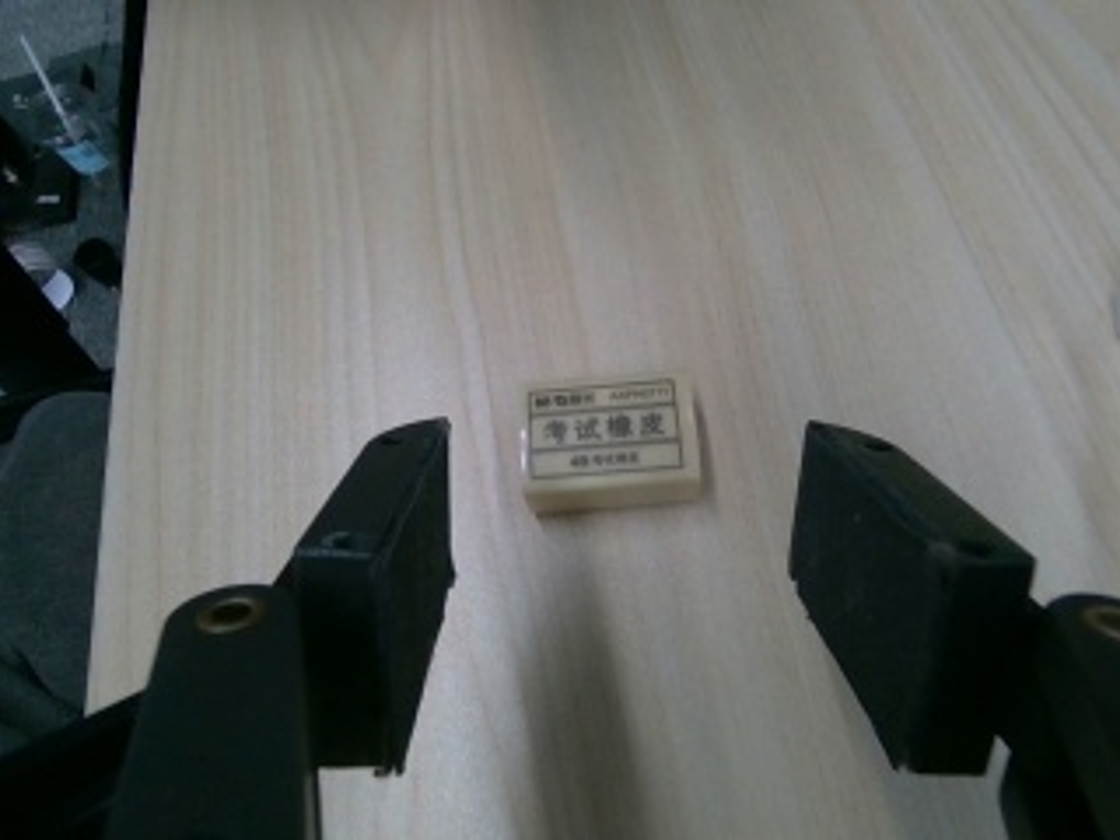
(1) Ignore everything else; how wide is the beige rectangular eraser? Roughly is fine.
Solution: 3 cm
